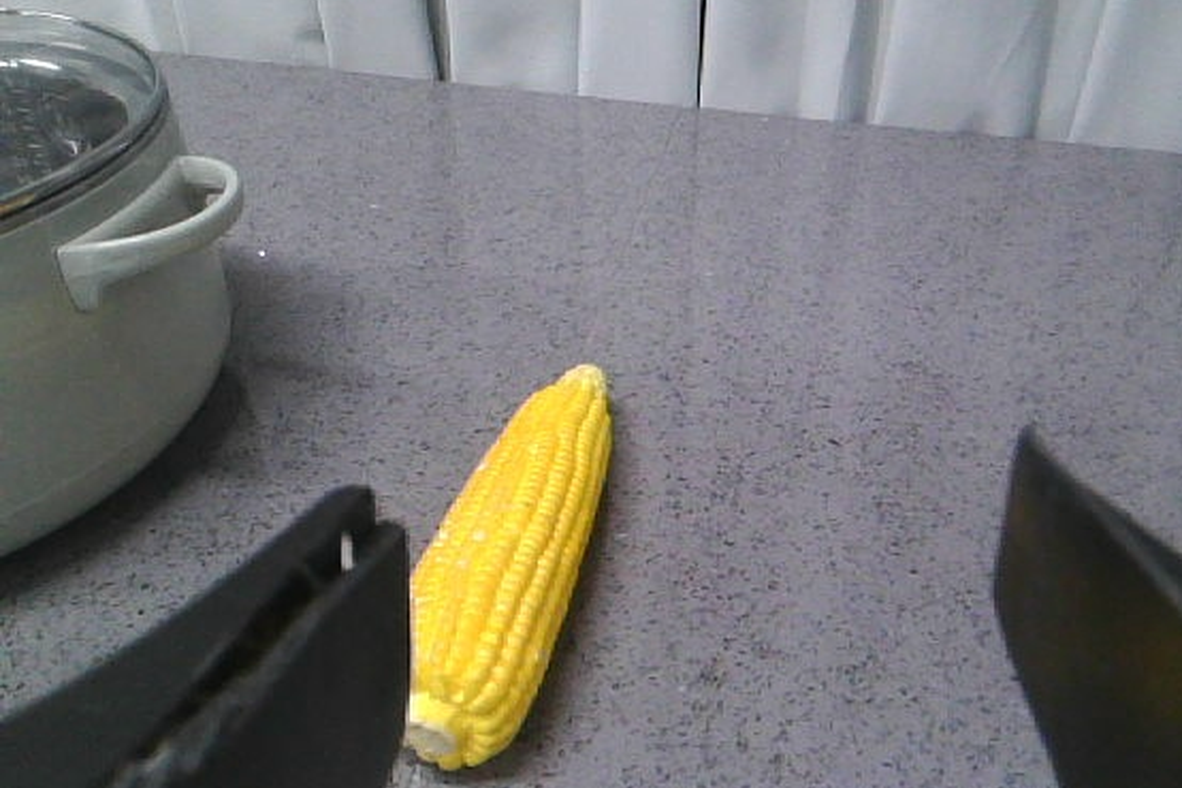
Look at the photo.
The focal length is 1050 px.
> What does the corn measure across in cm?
4.9cm.
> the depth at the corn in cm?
33.1cm.
